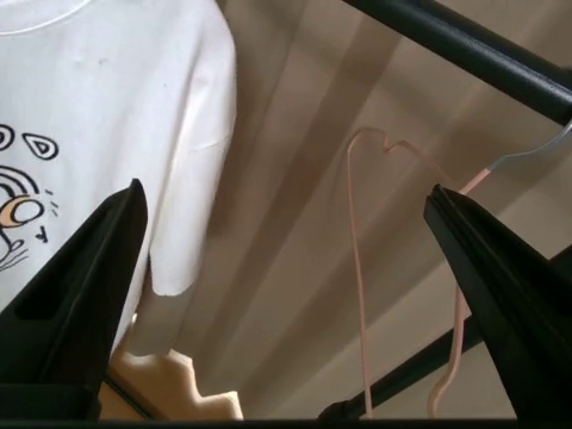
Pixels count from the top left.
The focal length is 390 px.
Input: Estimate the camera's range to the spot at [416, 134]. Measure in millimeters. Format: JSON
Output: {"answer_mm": 502}
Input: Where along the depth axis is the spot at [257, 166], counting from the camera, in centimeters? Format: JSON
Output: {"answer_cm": 67.6}
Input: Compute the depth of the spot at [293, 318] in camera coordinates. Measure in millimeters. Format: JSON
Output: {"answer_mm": 843}
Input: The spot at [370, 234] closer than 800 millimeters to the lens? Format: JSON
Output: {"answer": true}
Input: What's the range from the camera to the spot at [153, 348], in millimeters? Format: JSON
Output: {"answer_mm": 1192}
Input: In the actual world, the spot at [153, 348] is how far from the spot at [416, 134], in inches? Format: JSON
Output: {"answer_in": 41.5}
